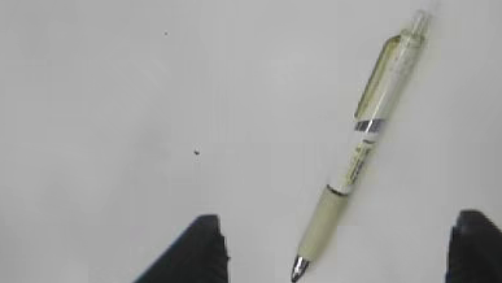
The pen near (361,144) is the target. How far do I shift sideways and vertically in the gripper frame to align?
Move the gripper 16 mm to the right and 70 mm down.

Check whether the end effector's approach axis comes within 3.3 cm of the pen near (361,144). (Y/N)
N

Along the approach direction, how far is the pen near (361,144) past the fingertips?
161 mm in the pointing direction.

